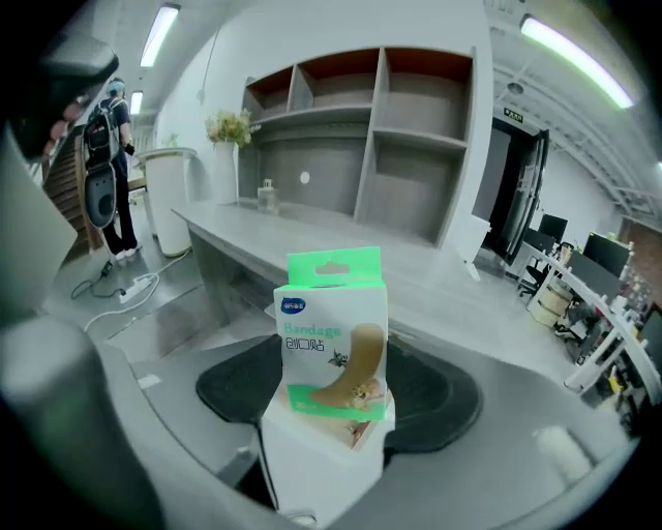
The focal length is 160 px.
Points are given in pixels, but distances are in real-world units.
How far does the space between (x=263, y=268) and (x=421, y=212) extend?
49.2 centimetres

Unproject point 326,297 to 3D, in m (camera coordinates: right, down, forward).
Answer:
(-0.004, 0.020, 0.086)

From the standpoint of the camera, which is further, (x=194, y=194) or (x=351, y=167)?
(x=194, y=194)

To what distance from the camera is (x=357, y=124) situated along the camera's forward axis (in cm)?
42.5

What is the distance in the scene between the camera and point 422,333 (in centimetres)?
13.9

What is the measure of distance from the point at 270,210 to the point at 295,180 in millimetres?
280

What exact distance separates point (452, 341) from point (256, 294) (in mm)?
803

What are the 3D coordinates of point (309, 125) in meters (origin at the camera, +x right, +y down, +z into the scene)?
(-0.093, -0.524, 0.487)

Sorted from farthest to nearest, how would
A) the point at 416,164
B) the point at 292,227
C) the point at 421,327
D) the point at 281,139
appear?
the point at 281,139
the point at 416,164
the point at 292,227
the point at 421,327

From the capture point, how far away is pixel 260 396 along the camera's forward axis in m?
0.063

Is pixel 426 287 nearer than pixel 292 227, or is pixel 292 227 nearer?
pixel 426 287

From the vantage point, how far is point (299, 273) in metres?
0.100

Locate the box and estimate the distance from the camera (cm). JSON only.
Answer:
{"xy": [332, 330], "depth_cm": 8.5}

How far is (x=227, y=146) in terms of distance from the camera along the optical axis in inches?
16.42

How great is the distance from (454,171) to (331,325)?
512 millimetres

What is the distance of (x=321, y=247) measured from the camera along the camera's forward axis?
275mm

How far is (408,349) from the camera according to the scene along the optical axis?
0.223ft

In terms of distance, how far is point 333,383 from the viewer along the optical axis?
8.4cm
